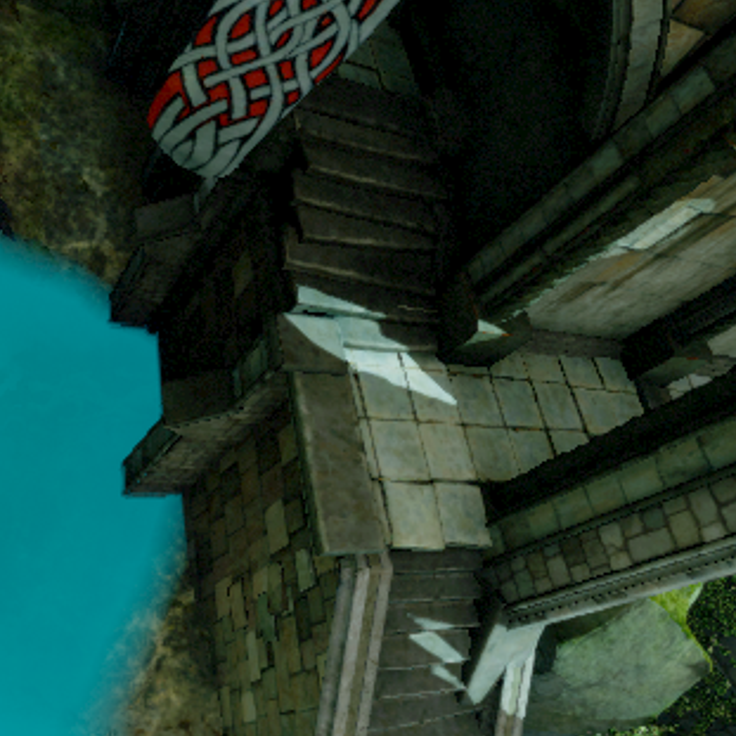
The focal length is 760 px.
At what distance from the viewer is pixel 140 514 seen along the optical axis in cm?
1325

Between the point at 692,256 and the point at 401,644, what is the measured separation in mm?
6642

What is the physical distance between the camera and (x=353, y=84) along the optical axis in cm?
1121

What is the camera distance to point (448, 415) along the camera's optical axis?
10.8 m

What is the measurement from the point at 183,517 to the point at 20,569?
279 cm

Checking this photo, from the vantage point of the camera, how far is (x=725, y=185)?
9685 millimetres

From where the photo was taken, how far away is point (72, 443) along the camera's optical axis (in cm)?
1321

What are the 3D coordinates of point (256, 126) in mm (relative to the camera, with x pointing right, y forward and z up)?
(-1260, 8107, 2697)

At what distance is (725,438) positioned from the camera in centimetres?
779

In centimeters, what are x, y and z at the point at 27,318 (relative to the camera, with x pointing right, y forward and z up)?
(-648, 1361, 95)

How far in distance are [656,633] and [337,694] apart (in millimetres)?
4980

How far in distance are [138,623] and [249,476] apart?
329 centimetres

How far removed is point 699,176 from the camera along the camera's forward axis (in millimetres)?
8370

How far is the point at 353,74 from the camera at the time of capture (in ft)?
37.8

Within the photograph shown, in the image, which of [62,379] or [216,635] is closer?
[216,635]

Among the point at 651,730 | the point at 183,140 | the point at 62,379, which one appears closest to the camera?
the point at 183,140

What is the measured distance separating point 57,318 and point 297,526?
699 centimetres

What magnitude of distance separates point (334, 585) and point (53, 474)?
6.23 m

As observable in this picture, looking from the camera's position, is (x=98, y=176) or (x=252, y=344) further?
(x=98, y=176)

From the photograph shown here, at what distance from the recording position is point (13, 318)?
13.5 metres

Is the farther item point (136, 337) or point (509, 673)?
point (136, 337)

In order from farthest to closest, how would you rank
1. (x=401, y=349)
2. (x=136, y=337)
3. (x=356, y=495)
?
(x=136, y=337), (x=401, y=349), (x=356, y=495)

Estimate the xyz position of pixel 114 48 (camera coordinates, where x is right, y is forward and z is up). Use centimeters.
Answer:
(-564, 1562, 710)
